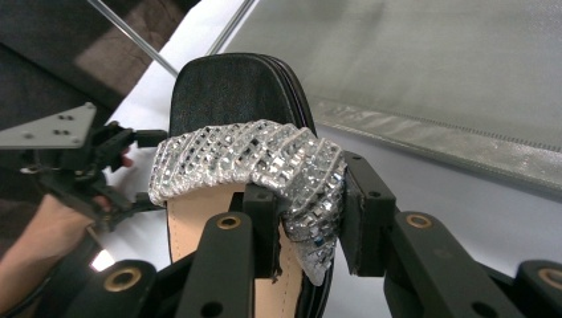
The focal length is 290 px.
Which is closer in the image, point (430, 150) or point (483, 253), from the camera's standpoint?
point (483, 253)

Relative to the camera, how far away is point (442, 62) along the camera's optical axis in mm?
239

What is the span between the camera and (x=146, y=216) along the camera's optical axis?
1.121 ft

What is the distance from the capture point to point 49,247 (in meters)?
0.32

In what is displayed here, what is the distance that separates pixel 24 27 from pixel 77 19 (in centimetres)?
15.9

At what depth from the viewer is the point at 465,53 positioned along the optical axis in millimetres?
232

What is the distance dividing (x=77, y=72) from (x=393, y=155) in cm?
125.3

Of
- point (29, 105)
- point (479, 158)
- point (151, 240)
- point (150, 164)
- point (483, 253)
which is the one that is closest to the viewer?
point (483, 253)

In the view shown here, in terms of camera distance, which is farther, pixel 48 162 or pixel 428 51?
pixel 48 162

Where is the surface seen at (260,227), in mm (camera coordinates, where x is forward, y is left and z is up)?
(74, 5, -18)

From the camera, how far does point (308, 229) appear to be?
0.275ft

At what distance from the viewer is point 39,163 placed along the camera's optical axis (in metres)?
0.28

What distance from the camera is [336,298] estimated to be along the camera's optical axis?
0.20 metres

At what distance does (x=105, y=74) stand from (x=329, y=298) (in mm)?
1279

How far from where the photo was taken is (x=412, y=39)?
26.4 cm

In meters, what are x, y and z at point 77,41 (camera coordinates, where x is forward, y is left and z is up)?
(1.056, 0.750, 0.432)

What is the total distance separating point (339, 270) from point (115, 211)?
0.24m

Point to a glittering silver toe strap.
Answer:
[252, 159]
